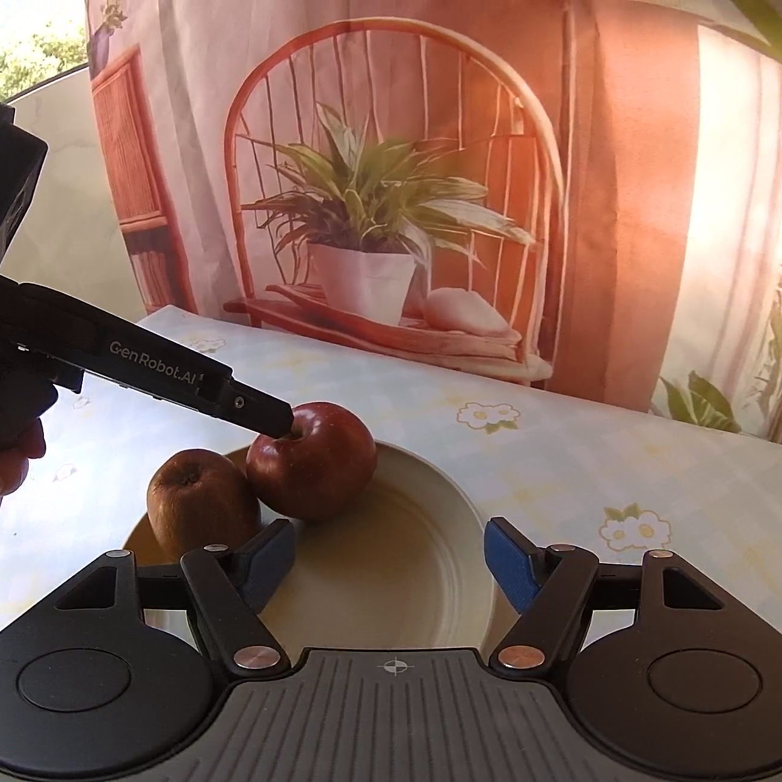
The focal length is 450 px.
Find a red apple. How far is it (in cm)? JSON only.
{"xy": [308, 473], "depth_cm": 21.0}
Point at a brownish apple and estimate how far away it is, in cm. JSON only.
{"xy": [201, 500], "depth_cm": 19.9}
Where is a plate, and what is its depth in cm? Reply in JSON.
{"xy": [392, 574], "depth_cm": 21.4}
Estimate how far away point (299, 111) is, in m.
0.382
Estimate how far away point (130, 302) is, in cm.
90.3
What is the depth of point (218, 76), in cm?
38.5
